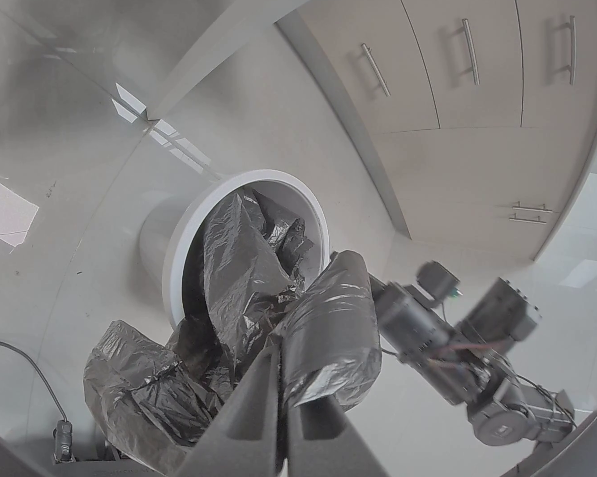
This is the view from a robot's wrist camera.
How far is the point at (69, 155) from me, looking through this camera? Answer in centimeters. 23.8 cm
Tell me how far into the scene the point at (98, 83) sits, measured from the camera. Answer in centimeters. 24.4 cm
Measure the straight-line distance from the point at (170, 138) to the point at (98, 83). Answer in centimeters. 16.0 cm
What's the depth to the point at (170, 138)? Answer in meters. 0.361 m
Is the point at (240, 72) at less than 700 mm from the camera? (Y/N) Y
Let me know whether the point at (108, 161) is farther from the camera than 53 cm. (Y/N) N
